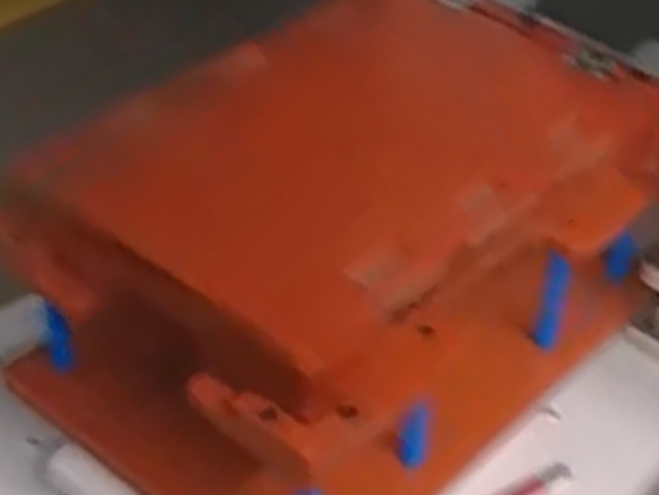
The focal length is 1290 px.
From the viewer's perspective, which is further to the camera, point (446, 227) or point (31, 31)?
point (31, 31)

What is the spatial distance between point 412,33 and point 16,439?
26.7cm

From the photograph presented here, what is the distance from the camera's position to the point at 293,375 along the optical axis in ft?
1.528

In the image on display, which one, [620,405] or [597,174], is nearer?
[597,174]

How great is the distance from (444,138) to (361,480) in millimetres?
151

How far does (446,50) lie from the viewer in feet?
1.980

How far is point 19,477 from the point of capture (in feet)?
2.081

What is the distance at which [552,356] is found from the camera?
62.1cm

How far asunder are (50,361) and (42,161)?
112 millimetres

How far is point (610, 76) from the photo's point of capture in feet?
1.951

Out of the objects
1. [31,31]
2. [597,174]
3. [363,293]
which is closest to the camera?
[363,293]

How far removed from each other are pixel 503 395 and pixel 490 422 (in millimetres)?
15

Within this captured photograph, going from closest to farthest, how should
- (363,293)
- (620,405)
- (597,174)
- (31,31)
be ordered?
(363,293)
(597,174)
(620,405)
(31,31)

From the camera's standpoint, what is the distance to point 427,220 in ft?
1.726

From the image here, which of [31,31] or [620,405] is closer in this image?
[620,405]

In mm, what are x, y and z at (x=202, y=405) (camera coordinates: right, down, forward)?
(-46, 58, 493)

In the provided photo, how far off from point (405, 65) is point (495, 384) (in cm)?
15.7

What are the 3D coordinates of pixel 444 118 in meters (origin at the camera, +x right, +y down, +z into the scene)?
(0.051, -0.057, 0.571)

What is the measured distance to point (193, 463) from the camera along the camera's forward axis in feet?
1.882

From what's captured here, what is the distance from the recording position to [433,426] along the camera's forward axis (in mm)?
590

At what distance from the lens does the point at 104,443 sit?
0.604 metres

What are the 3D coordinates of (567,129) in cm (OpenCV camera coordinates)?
(10.5, -5.2, 56.4)

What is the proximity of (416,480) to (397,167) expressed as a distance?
5.48 inches
